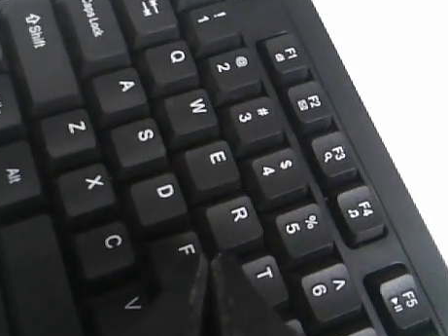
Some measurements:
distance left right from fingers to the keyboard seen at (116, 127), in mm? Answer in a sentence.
The lateral shift required before the jaws line up with the keyboard seen at (116, 127) is 28 millimetres to the left.

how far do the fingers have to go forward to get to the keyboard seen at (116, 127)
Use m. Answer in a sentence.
Along the gripper's pointing direction, the keyboard seen at (116, 127) lies ahead of the fingertips by 0.046 metres.

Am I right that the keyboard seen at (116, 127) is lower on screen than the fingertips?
No.

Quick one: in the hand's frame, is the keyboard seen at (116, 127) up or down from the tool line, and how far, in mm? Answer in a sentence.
The TCP, moving up or down in the gripper frame to center on the keyboard seen at (116, 127), needs to go 37 millimetres up.

